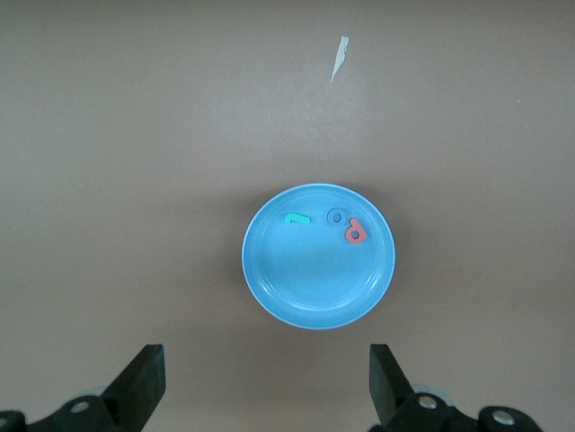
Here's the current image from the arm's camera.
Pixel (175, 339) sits 50 centimetres from the camera.
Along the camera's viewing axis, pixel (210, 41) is 42 centimetres out.
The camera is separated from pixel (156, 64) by 43 centimetres.
